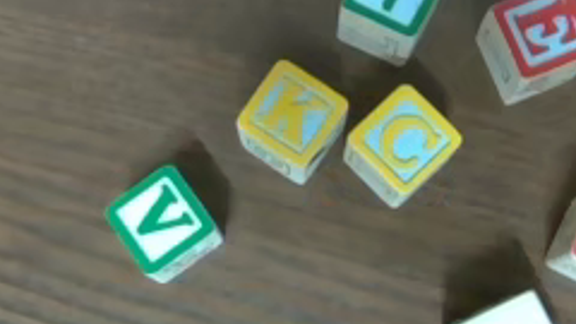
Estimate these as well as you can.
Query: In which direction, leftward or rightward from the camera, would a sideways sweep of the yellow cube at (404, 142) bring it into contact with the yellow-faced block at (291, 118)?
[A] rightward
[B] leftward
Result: B
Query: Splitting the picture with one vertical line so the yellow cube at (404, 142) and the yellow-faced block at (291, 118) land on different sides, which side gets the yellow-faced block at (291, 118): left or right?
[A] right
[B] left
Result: B
